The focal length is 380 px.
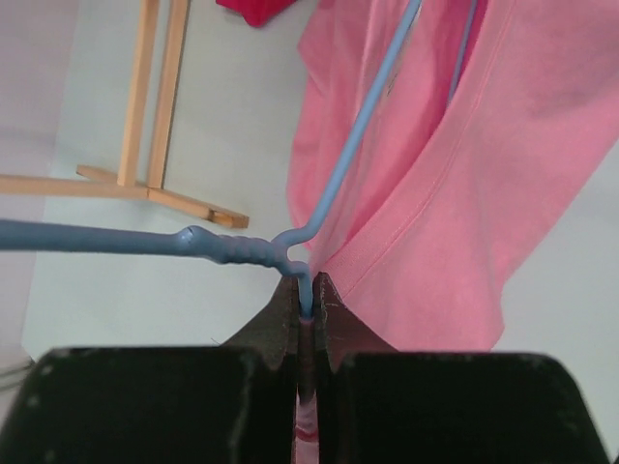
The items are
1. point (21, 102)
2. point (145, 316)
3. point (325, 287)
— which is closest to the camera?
point (325, 287)

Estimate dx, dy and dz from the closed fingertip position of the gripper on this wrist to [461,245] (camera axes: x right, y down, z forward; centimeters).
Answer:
(10.5, -1.1, 11.2)

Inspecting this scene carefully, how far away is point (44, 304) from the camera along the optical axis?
1.886ft

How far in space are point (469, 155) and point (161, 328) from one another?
37.6 centimetres

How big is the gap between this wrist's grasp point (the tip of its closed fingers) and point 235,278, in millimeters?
245

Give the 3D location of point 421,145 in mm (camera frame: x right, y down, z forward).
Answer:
(75, -62, 261)

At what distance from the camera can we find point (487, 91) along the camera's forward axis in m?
0.26

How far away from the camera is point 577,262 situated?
240 mm

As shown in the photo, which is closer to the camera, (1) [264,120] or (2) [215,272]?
(1) [264,120]

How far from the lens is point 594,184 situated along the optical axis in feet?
0.76

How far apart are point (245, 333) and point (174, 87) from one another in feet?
1.29

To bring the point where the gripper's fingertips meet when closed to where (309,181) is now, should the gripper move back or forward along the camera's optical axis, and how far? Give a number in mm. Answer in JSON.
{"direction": "forward", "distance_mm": 150}

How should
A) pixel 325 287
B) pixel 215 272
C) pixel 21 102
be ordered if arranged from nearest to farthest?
pixel 325 287 < pixel 215 272 < pixel 21 102

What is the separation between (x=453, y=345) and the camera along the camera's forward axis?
26.5 centimetres

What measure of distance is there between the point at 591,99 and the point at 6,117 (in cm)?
63.2

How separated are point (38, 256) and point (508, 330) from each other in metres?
0.65

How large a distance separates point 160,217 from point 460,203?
1.072 feet

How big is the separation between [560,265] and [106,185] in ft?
1.30

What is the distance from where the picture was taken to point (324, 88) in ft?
0.94

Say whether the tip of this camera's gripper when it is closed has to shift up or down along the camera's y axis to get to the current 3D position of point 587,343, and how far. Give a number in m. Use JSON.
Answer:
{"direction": "down", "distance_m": 0.052}

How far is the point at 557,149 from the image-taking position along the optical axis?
247mm

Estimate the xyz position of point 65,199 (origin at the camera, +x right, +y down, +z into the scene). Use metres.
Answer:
(-0.352, -0.050, 0.533)

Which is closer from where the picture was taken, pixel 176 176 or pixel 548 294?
pixel 548 294

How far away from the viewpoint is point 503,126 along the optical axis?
0.26 metres

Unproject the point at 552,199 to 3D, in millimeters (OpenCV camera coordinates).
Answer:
(158, -23, 247)

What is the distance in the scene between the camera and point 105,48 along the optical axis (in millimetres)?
476

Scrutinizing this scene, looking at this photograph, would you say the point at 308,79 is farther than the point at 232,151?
No
